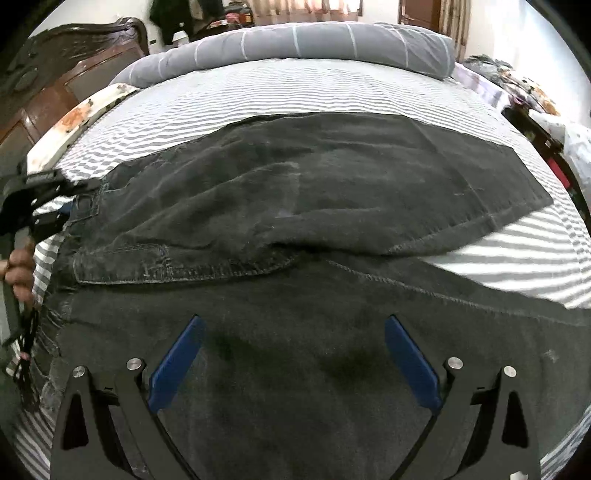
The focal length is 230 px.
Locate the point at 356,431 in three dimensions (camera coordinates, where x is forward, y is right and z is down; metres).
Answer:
(0.084, 0.031, 0.091)

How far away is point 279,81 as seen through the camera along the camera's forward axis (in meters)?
0.366

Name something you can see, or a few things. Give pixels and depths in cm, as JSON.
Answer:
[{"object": "dark grey denim pants", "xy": [314, 206], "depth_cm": 16.8}, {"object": "grey-and-white striped bed", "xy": [332, 85], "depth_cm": 33.7}]

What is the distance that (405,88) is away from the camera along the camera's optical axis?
355 mm

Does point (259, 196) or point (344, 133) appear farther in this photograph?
point (344, 133)

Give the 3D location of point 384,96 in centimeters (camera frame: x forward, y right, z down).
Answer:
(30.7, 15.8, -26.5)

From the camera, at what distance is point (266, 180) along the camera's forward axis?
0.185m

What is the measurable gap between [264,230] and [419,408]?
0.149 meters

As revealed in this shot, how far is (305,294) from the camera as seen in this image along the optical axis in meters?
0.130

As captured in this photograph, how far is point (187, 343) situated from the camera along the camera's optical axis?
3.30 inches

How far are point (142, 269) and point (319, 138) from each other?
0.684 ft

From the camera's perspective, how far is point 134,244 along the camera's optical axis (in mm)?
156

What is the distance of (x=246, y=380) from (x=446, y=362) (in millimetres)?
95

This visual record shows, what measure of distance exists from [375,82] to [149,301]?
52.8 cm

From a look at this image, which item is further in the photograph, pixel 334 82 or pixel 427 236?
pixel 334 82

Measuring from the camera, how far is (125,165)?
224mm

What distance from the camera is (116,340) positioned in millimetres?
111

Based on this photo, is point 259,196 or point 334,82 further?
point 334,82
